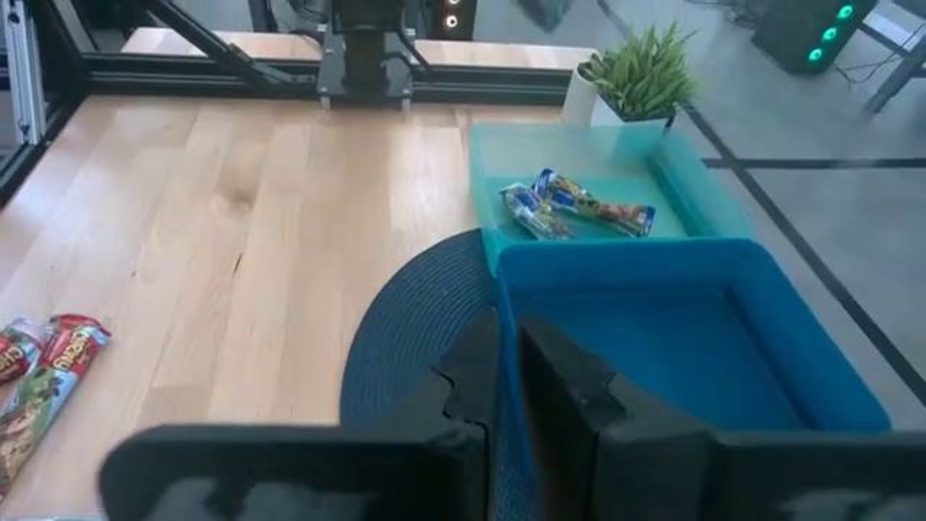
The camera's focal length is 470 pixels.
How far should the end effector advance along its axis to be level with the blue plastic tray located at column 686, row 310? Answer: In the pointing direction, the distance still to close between the jaws and the blue plastic tray located at column 686, row 310 is 32.4 cm.
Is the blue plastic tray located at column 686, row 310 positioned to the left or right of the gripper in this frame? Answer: In this image, the blue plastic tray located at column 686, row 310 sits on the gripper's right.
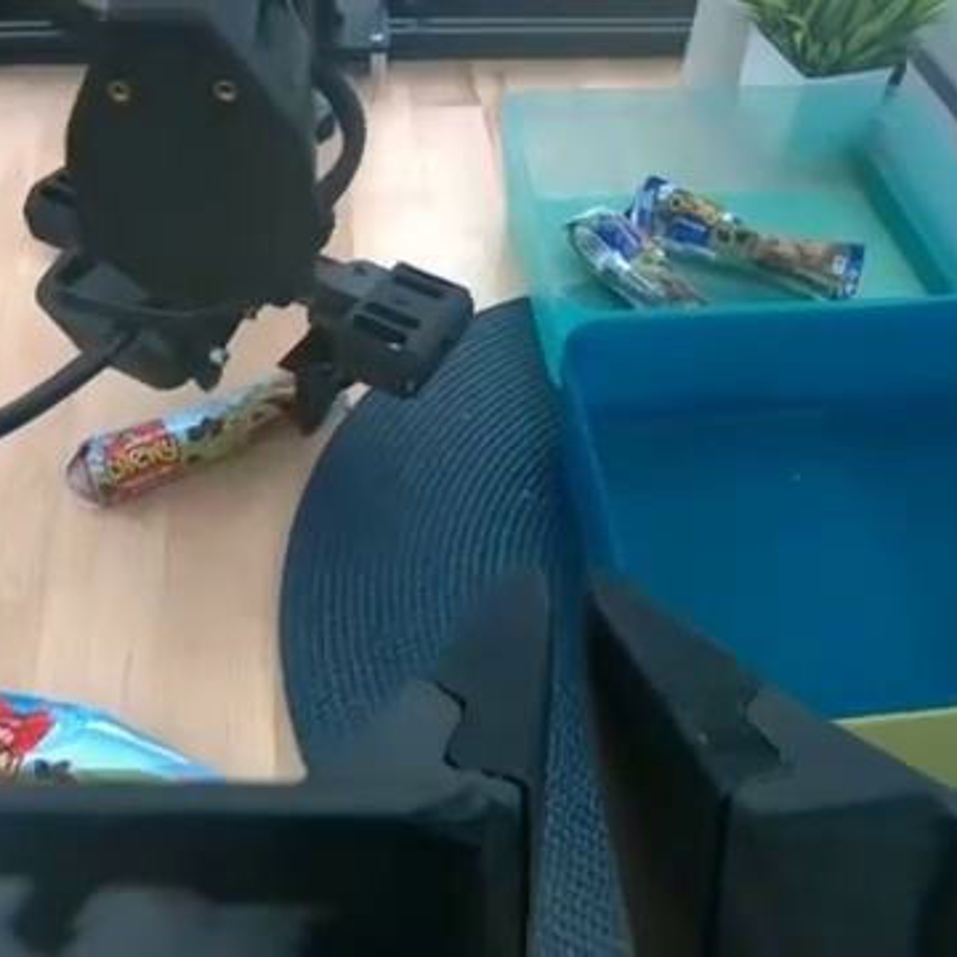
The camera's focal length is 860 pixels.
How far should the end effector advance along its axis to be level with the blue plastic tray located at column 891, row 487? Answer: In the pointing direction, the distance still to close between the jaws and the blue plastic tray located at column 891, row 487 is 31.0 cm.
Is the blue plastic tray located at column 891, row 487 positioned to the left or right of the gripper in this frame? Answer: In this image, the blue plastic tray located at column 891, row 487 sits on the gripper's right.
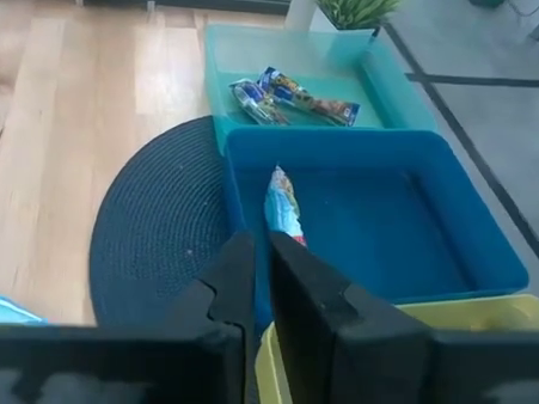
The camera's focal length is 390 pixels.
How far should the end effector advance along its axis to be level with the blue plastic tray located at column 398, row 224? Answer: In the pointing direction, the distance still to close between the jaws and the blue plastic tray located at column 398, row 224 is 30.9 cm.
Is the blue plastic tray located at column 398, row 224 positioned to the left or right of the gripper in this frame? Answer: In this image, the blue plastic tray located at column 398, row 224 sits on the gripper's right.
